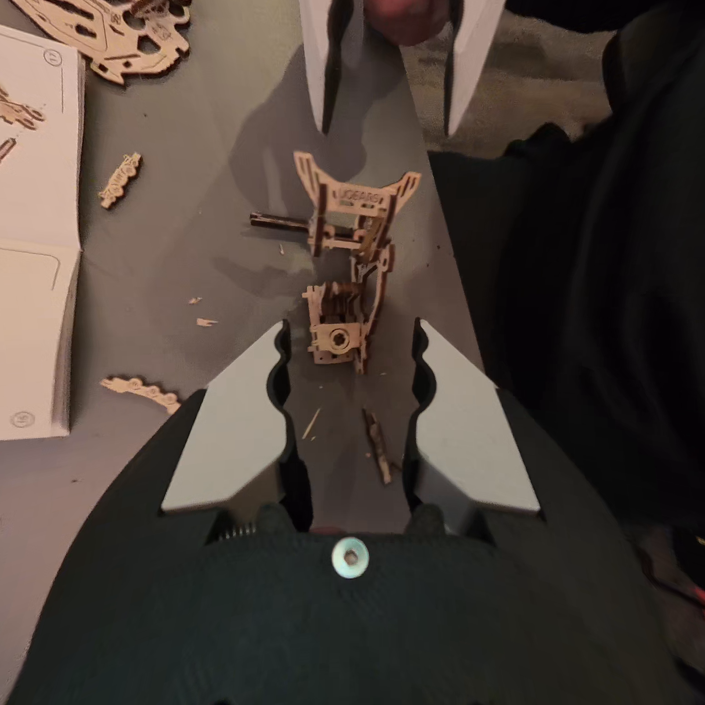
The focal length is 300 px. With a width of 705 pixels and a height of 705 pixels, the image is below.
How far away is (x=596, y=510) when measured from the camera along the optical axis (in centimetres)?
6.0

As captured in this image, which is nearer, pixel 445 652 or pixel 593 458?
pixel 445 652

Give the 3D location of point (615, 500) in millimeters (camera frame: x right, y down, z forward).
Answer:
(228, 128, 256)

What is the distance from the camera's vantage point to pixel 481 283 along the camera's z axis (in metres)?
0.25

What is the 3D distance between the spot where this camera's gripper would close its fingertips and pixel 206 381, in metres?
0.09

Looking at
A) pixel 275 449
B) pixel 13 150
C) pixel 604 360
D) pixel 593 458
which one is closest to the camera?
pixel 275 449

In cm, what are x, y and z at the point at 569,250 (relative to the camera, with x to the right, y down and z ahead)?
(15.7, -7.4, 21.4)

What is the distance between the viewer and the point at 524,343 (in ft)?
0.82

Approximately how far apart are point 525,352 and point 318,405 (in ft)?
0.60

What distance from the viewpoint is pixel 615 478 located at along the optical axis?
0.768ft

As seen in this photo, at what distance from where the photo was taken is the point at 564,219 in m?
0.23

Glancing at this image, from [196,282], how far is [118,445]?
91mm

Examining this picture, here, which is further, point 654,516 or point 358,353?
point 654,516

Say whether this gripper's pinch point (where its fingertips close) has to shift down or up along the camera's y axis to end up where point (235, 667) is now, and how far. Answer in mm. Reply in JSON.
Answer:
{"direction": "down", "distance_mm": 57}

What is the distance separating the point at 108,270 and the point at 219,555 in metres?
0.16

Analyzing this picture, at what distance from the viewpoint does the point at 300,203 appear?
18.6cm

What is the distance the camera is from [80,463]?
140mm

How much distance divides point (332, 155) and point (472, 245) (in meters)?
0.13

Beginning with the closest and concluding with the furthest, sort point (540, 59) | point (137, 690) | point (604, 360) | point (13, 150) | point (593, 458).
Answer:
point (137, 690) < point (13, 150) < point (604, 360) < point (593, 458) < point (540, 59)

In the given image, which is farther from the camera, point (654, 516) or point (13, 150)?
point (654, 516)

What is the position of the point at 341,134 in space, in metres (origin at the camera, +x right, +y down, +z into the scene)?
(-0.008, -0.146, 0.198)

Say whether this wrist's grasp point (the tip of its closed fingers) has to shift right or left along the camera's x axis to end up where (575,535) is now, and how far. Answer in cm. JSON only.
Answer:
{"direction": "right", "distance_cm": 4.2}

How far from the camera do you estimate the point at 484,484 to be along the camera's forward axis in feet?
0.21

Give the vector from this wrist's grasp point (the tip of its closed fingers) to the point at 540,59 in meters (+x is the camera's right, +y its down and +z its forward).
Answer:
(0.865, -1.333, 1.210)

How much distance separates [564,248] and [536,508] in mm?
227

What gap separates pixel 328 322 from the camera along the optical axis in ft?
0.61

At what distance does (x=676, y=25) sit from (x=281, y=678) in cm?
40.7
